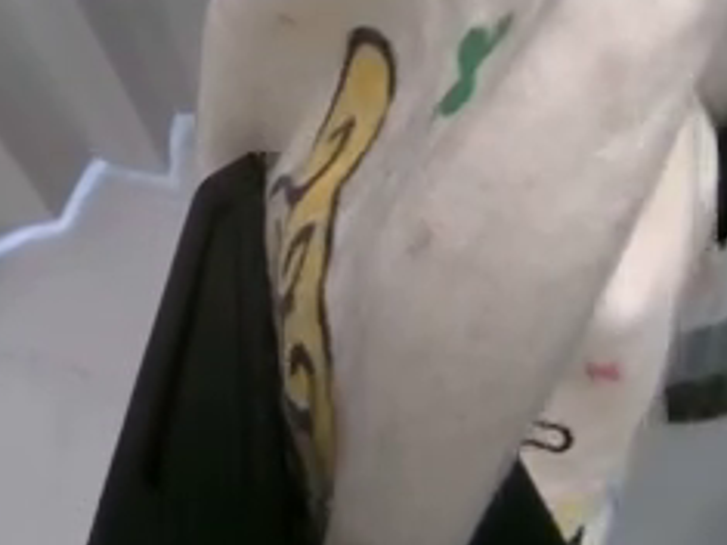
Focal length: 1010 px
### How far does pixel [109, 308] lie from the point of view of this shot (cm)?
It's about 146.7 cm away.

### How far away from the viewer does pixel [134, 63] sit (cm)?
The depth is 145.4 cm.

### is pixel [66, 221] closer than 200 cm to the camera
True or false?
True

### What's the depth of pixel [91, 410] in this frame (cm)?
Pixel [91, 410] sits about 137.5 cm away.

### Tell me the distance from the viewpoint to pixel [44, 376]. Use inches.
About 55.8 in.

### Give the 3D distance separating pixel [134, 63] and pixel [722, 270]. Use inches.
Roughly 35.3 in in a straight line.

